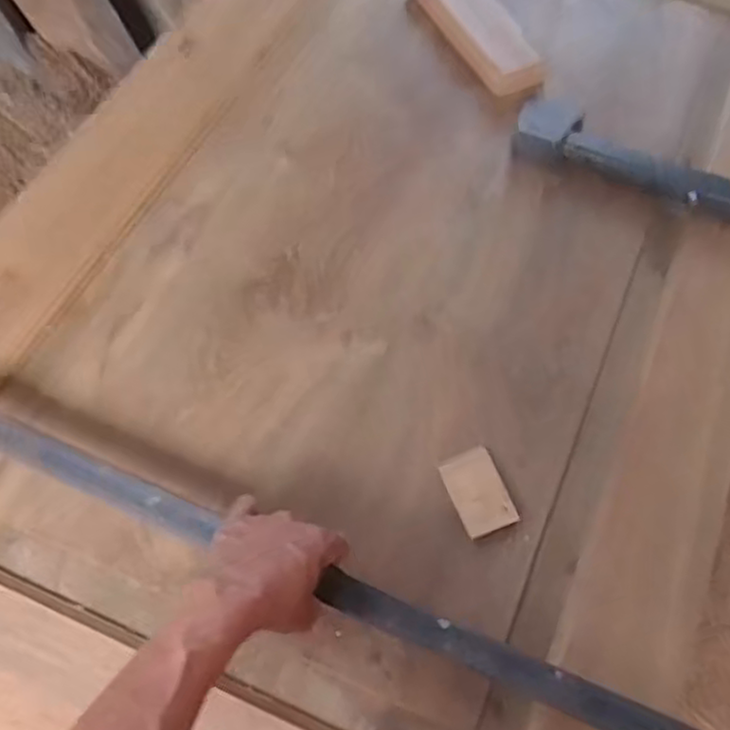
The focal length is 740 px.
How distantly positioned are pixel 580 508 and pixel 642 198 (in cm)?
38.5

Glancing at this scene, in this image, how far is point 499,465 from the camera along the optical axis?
2.253 ft

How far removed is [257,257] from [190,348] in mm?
127

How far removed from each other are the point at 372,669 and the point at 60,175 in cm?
61.9

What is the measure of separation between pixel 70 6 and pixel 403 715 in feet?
3.469

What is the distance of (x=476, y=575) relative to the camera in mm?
643

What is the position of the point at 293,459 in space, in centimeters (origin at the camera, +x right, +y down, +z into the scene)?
(-6.6, 8.8, 68.5)

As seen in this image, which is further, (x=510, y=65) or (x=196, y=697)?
(x=510, y=65)

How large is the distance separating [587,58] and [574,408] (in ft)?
1.755

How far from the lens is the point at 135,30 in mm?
1250

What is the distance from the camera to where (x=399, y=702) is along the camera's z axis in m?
0.592

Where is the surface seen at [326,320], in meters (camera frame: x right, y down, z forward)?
(-0.039, -0.045, 0.765)

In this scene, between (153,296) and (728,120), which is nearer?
(153,296)

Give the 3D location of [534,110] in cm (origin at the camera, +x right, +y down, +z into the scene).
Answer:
(20.6, -30.7, 89.2)

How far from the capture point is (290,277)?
792mm

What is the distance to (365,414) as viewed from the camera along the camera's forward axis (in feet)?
2.327

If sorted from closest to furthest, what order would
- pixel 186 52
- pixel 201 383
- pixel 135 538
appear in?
pixel 135 538, pixel 201 383, pixel 186 52

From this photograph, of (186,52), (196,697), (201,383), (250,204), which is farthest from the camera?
(186,52)

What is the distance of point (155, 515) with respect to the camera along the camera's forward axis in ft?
2.023

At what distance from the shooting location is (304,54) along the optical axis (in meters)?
0.961

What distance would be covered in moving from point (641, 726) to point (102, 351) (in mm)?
591

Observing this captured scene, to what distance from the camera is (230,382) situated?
28.73 inches

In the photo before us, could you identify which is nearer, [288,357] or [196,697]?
[196,697]
